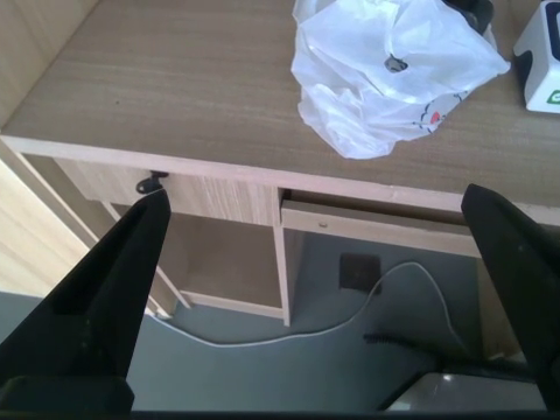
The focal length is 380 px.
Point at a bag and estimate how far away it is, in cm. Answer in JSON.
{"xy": [384, 70], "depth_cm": 33.5}
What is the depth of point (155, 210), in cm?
12.0
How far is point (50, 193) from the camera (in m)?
0.532
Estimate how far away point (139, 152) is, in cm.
40.5
